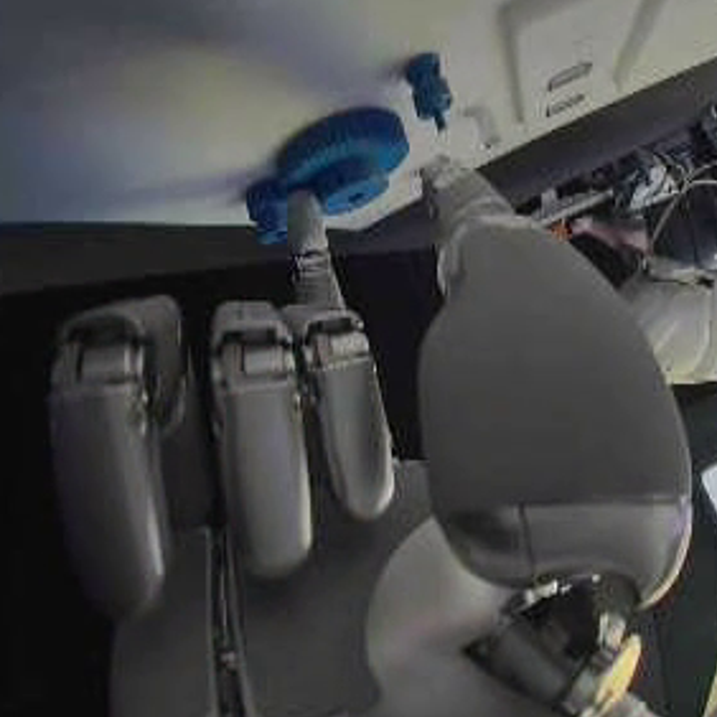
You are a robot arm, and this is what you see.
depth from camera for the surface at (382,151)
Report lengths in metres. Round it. The camera is 0.13 m from the surface at (382,151).
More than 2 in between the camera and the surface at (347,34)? yep
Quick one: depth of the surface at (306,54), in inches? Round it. 3 in or so.
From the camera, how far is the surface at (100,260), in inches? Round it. I'd say 7 in.
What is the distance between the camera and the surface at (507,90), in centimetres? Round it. Its depth is about 13 cm.
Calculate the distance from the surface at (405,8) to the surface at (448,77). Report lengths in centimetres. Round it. roughly 5 cm
